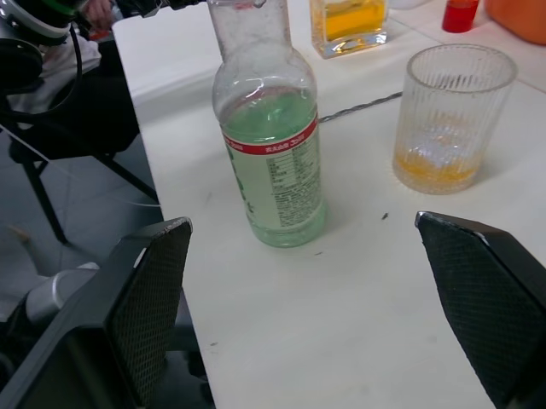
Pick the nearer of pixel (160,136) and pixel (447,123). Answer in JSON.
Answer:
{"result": "pixel (447,123)"}
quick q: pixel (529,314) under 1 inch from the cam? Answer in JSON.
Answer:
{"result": false}
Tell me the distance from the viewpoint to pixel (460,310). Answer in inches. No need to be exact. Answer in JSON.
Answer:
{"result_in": 3}
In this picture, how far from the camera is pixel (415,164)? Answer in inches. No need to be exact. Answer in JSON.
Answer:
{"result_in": 10}
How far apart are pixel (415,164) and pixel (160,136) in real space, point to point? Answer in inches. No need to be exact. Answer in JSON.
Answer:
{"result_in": 10}
